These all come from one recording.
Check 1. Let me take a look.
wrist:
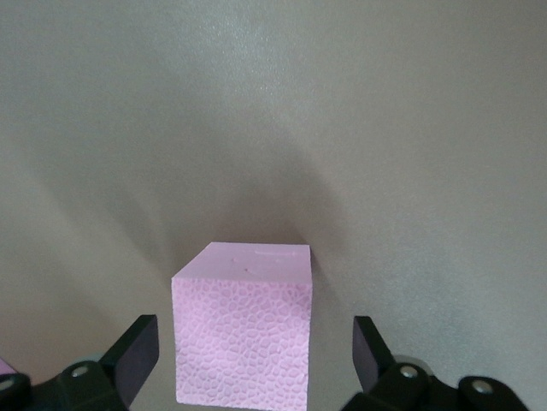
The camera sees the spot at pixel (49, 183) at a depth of 0.21 meters.
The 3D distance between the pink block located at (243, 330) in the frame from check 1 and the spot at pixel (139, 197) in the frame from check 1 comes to 0.11 meters.
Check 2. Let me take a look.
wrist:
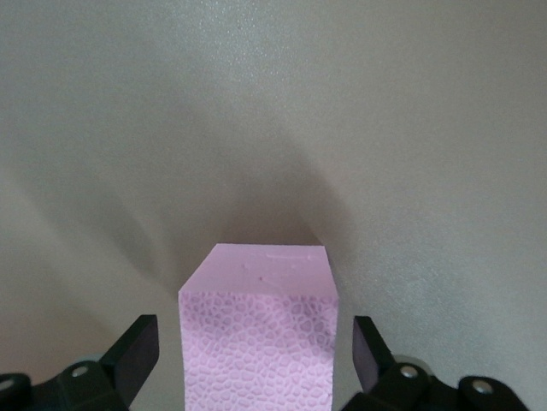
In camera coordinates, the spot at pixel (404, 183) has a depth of 0.17 meters.
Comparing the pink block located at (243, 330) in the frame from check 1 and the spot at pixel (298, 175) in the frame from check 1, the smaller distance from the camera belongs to the pink block located at (243, 330) in the frame from check 1.
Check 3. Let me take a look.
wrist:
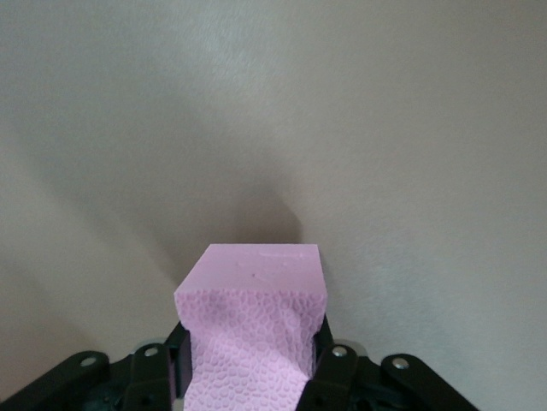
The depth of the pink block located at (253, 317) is 0.13 meters.
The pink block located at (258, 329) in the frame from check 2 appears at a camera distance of 0.12 meters.
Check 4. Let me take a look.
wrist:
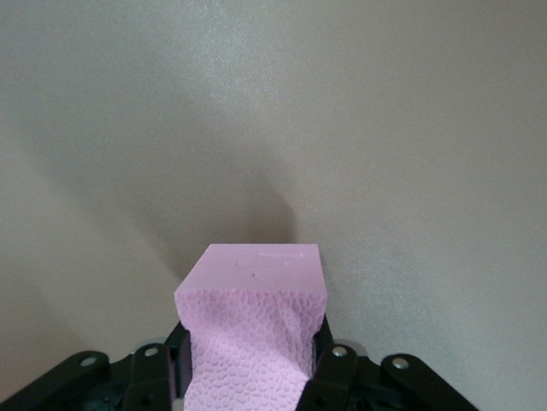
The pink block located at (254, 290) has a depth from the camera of 0.13 meters.
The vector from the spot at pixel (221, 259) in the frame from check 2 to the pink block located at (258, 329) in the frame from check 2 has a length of 0.05 meters.
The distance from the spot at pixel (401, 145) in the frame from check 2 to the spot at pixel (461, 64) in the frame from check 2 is 0.05 meters.
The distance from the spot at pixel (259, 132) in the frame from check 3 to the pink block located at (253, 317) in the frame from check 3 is 0.11 meters.
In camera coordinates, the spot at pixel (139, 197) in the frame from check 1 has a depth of 0.20 meters.
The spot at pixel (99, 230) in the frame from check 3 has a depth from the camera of 0.21 meters.
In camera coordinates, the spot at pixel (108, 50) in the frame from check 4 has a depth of 0.20 meters.
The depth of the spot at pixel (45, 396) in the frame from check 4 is 0.09 meters.
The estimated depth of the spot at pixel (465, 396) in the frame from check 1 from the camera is 0.09 meters.
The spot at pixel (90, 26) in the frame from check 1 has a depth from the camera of 0.19 meters.
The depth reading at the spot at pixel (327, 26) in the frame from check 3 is 0.19 meters.
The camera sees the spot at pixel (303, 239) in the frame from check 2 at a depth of 0.18 meters.
